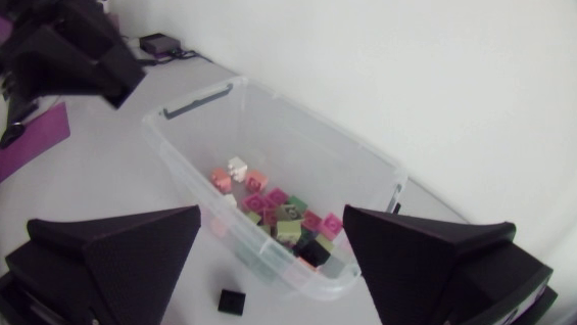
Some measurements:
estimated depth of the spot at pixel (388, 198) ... 10 inches.
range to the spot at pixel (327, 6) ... 18 inches.
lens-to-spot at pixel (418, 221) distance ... 3 inches.
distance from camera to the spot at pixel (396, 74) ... 17 inches.
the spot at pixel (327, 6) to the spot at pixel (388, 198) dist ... 18 inches.
